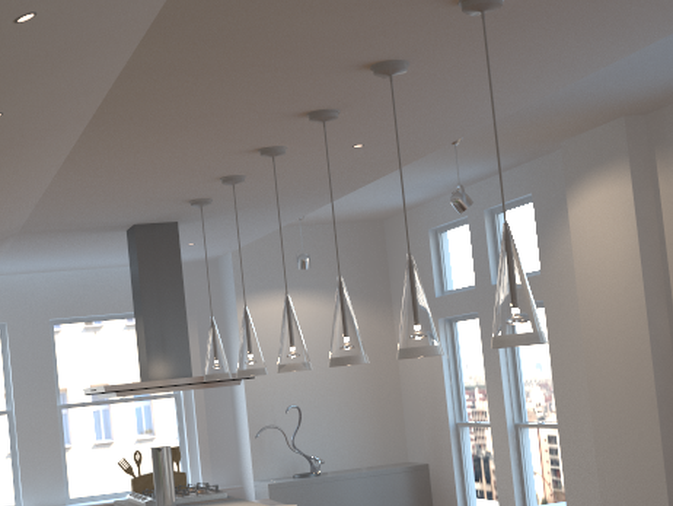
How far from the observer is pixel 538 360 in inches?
334

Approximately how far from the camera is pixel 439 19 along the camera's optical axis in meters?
3.88

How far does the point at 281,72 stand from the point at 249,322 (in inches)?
88.1

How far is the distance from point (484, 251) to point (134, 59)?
17.1 feet

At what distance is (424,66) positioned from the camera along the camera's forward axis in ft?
14.6

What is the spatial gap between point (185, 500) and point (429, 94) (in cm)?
358

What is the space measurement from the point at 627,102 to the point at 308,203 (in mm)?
2039

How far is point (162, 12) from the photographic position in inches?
138

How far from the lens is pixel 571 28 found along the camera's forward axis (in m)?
4.16

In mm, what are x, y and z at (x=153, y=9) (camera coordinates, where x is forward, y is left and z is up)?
(3434, 484, 643)

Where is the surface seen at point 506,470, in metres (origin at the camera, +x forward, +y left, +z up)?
(8.77, -1.15, -1.48)

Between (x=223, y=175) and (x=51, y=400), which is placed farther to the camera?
(x=51, y=400)

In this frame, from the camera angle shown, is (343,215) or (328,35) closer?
(328,35)

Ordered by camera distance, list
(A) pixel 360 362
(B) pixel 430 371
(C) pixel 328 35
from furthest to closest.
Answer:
(B) pixel 430 371, (A) pixel 360 362, (C) pixel 328 35

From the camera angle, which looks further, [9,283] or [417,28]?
[9,283]

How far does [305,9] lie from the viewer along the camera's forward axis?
11.9 ft

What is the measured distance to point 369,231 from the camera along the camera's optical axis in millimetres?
10565

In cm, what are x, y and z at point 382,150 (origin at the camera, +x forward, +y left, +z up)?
(610, -21, 48)

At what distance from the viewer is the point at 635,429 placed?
274 inches

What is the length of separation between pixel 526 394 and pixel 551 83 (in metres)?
4.05

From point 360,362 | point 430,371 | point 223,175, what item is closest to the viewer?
point 360,362

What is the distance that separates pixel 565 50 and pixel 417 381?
5956 millimetres

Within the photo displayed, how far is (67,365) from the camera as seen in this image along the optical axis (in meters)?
10.3
